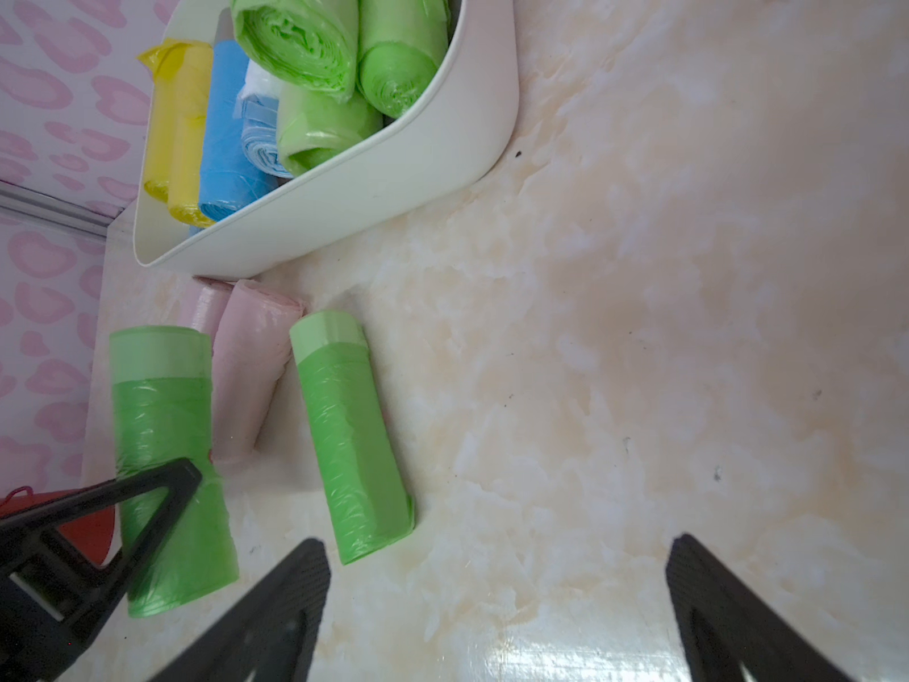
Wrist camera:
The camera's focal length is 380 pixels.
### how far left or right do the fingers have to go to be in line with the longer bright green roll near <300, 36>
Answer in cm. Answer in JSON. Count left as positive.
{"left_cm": 9.3}

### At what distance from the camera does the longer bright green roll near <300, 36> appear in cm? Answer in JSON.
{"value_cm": 18.3}

